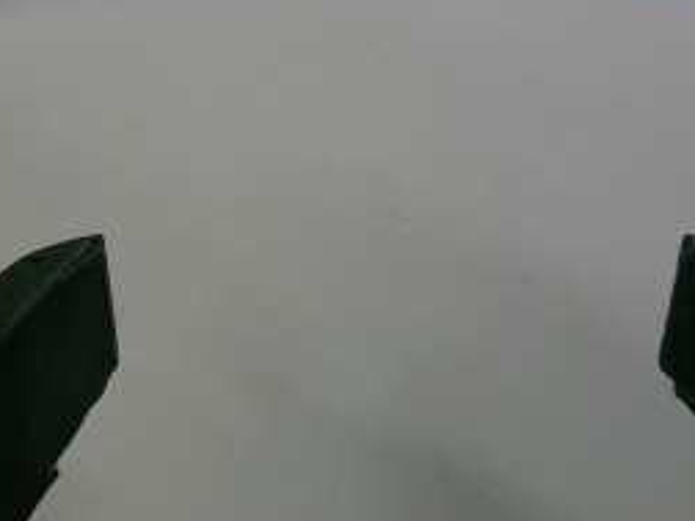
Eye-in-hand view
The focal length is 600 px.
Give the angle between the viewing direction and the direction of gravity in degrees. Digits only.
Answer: 41
